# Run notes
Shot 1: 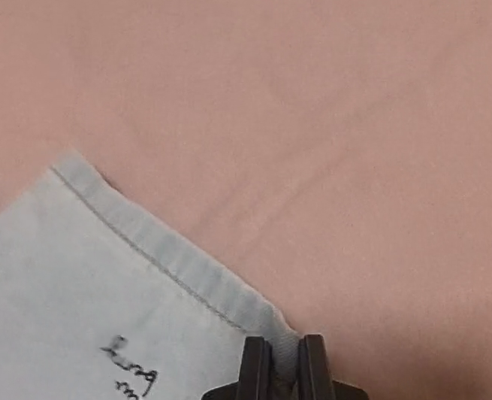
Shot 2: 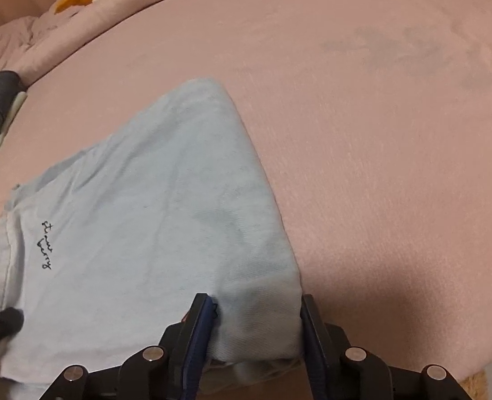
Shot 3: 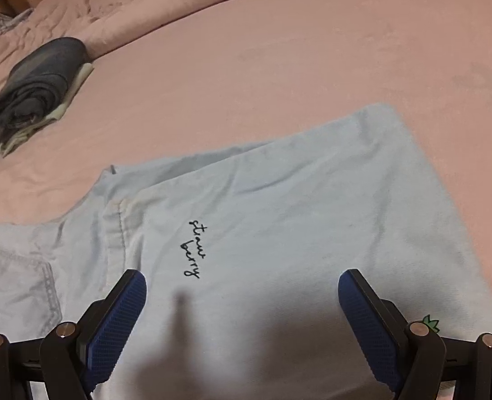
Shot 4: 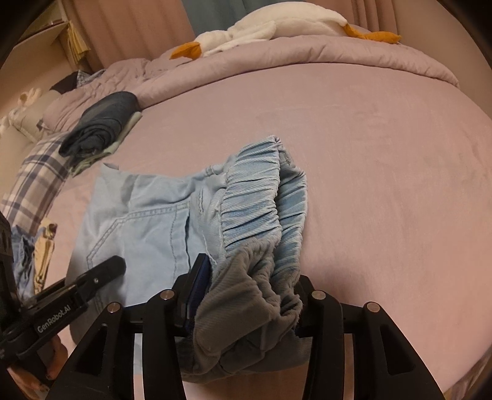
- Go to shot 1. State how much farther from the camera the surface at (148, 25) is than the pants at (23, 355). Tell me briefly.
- About 4 in.
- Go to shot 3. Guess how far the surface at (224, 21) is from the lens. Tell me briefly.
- Roughly 16 in.
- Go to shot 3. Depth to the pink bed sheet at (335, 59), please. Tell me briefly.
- Approximately 10 in.
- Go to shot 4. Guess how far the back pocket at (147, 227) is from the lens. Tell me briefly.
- The depth is 6 in.
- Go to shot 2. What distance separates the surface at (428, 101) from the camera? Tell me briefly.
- It's 6 in away.
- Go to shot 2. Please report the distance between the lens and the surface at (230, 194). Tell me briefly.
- Close to 5 in.
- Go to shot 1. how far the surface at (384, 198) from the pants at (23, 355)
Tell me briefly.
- Estimated: 6 in.
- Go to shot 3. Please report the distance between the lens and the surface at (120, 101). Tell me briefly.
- Maybe 14 in.
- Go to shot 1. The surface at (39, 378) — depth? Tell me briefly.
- 6 in, roughly.
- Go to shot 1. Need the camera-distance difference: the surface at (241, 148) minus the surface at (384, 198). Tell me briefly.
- 1 in farther.
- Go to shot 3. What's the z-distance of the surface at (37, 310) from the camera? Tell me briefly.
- I'd estimate 7 in.
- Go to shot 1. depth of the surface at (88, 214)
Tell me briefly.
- Approximately 8 in.
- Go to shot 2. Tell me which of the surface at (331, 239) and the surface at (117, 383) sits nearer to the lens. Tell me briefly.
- The surface at (117, 383), by the look of it.
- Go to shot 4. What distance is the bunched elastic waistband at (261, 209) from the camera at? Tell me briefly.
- The bunched elastic waistband at (261, 209) sits about 4 in away.
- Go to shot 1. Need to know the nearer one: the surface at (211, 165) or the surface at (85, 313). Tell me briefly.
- That's the surface at (85, 313).
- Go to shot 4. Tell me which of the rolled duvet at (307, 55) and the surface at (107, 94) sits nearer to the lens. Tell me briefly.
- The rolled duvet at (307, 55) is nearer.
